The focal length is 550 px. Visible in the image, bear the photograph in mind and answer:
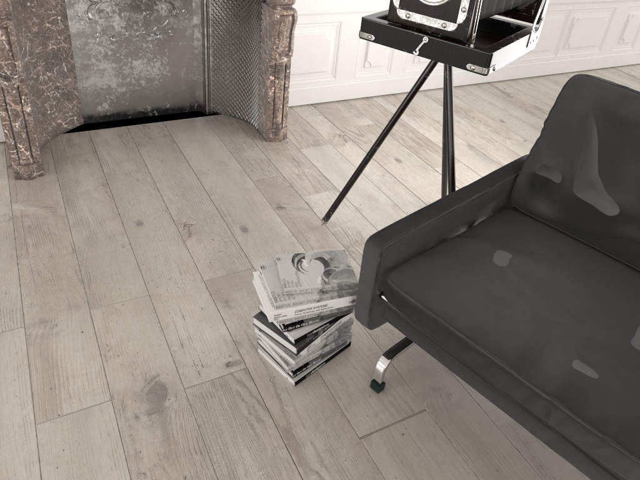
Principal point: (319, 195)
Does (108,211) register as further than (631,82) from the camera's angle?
No

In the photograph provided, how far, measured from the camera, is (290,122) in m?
3.57

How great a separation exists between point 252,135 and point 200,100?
1.58 feet

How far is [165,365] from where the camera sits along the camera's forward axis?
73.5 inches

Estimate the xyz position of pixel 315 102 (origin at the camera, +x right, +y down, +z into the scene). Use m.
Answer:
(-0.03, -0.65, 3.85)

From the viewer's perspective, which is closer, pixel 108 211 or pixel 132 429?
pixel 132 429

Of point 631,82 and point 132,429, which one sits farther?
point 631,82

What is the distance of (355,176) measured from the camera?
2.44 meters

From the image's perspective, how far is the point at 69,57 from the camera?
3.07 m

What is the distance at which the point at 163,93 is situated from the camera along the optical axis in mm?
3443

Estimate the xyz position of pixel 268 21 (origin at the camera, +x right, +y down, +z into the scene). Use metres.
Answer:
(-0.28, -0.94, 2.98)

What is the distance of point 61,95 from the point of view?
3097 mm

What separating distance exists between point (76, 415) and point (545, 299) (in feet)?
4.69

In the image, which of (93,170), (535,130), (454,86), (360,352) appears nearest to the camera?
(360,352)

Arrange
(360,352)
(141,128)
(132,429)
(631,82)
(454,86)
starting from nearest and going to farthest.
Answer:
(132,429) → (360,352) → (141,128) → (454,86) → (631,82)

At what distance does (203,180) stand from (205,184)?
0.03 m

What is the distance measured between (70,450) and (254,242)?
3.67 feet

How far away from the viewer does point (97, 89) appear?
3.24 m

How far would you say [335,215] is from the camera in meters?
2.72

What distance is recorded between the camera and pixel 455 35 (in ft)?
6.04

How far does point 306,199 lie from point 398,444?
1.39 m

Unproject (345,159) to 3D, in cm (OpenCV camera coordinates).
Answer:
(15, -21, 322)

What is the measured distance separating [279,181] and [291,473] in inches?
63.8
